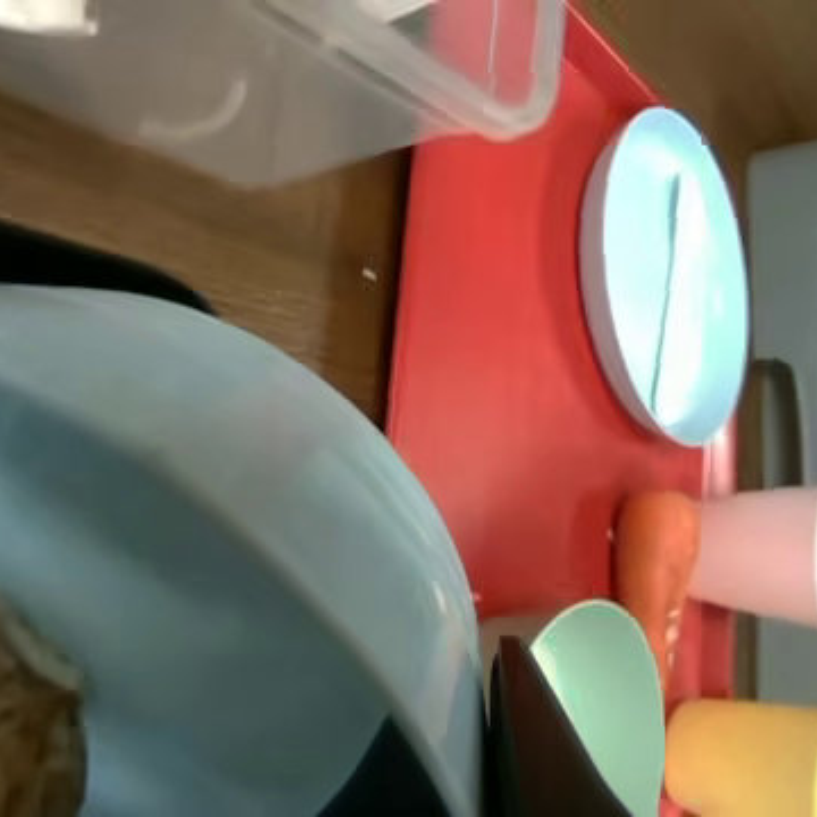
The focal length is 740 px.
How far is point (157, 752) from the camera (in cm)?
12.7
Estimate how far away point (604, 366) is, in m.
0.362
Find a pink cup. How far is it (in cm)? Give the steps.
Position in the image: (779, 541)
Opposite edges: (768, 616), (786, 488)
Span in pixels = √((786 - 768)² + (616 - 488)²) = 129 px
Physical span ≈ 6.6 cm
Depth = focal length · physical span / span in pixels = 740 · 6.6 / 129 = 37.9 cm
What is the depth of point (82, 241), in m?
0.183
